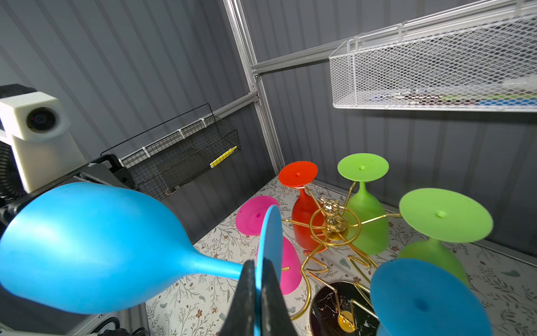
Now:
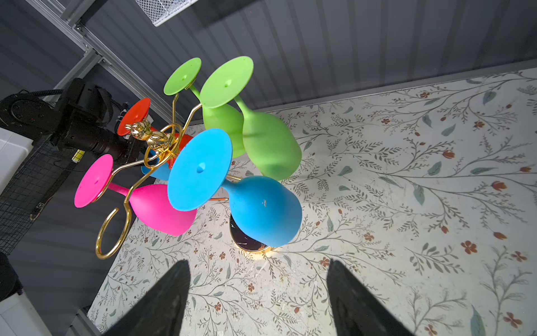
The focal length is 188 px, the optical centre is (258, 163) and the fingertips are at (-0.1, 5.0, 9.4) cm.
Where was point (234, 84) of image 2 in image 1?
[449, 219]
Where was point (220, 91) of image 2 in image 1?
[431, 218]
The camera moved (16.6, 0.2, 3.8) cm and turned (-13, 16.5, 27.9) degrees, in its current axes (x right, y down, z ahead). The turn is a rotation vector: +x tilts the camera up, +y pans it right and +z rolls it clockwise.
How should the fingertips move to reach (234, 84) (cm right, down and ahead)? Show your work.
Same point in image 1: (449, 219)
Lens distortion: small
Without the rotation = (449, 219) rotated by (13, -16.5, -27.9) degrees = (358, 104)
Shift in x = 358 - 234 = 124 px
Pixels from centre = 358 - 258 = 100 px
Depth = (focal length * move right - pixels from centre * move ahead) / shift = (188 * 16.6 - 100 * 3.8) / 124 = (3120.8 - 380) / 124 = 2740.8 / 124 = 22.1 cm
Right of the camera ~ -2.9 cm
Down from the camera ~ -8.8 cm
From the fingertips = (right, down, depth) - fingertips = (-2.9, -8.8, 22.1) - (-0.1, 5.0, 9.4) = (-2.8, -13.8, 12.7) cm
Between the fingers? no
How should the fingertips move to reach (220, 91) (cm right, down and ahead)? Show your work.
Same point in image 1: (431, 218)
Lens distortion: small
Without the rotation = (431, 218) rotated by (13, -16.5, -27.9) degrees = (347, 110)
Shift in x = 347 - 220 = 127 px
Pixels from centre = 347 - 258 = 89 px
Depth = (focal length * move right - pixels from centre * move ahead) / shift = (188 * 16.6 - 89 * 3.8) / 127 = (3120.8 - 338.2) / 127 = 2782.6 / 127 = 21.9 cm
Right of the camera ~ -4.4 cm
Down from the camera ~ -7.9 cm
From the fingertips = (right, down, depth) - fingertips = (-4.4, -7.9, 21.9) - (-0.1, 5.0, 9.4) = (-4.3, -12.9, 12.5) cm
Between the fingers? no
